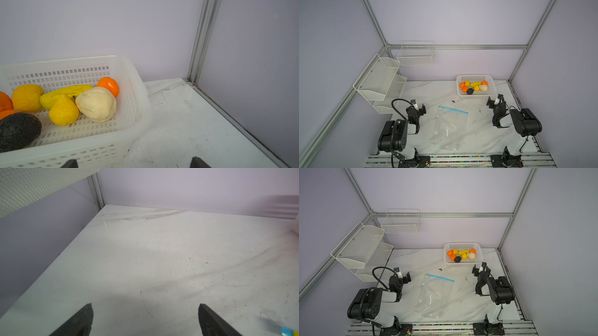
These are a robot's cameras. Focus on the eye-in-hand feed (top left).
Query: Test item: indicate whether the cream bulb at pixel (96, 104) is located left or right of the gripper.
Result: left
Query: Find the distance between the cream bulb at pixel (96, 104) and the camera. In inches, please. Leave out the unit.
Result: 8.7
